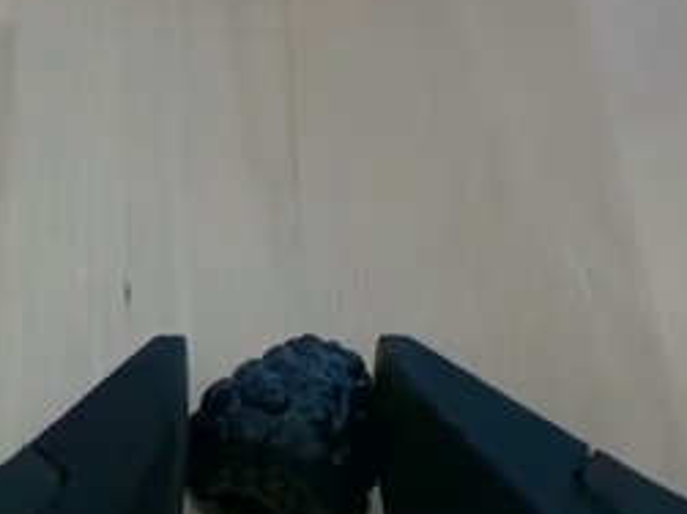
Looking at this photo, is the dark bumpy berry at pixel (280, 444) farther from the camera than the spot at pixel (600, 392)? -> nope
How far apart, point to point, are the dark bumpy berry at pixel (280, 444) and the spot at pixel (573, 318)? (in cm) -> approx. 4.6cm
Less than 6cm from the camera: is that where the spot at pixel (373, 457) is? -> nope
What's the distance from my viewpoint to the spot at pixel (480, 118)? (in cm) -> approx. 13.6cm
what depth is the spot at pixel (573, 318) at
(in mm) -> approx. 124mm
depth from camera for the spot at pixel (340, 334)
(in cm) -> approx. 12.1cm
